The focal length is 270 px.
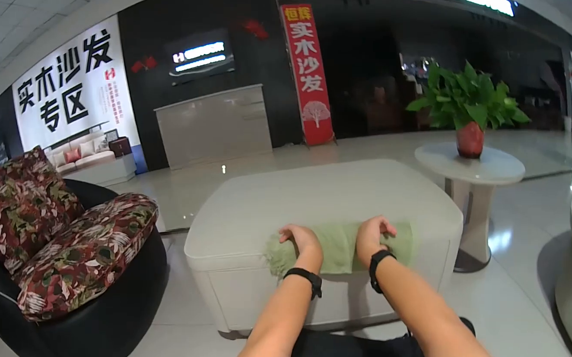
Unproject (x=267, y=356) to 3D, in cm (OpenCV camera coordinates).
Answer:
(-1.7, 21.3, 26.7)

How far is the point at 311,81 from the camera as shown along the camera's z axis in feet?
12.024

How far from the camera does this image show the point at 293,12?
344.6 centimetres

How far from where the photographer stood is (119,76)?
12.931ft

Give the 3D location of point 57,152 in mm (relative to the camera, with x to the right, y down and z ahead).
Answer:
(-5336, -805, 4519)

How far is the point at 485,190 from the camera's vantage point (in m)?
0.959

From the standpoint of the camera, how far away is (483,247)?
94.7 cm

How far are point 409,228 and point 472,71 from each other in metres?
0.800

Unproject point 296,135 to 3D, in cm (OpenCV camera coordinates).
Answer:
(15.3, -61.9, 374.4)

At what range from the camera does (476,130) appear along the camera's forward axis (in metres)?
0.920

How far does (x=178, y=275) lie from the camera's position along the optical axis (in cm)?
120.5

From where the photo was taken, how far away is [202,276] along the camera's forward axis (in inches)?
25.95

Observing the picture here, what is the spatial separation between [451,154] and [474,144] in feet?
0.412

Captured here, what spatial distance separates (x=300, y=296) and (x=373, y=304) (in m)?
0.417

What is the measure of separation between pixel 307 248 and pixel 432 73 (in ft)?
3.477

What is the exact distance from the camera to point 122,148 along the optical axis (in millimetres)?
4104

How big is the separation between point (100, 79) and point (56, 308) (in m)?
4.875
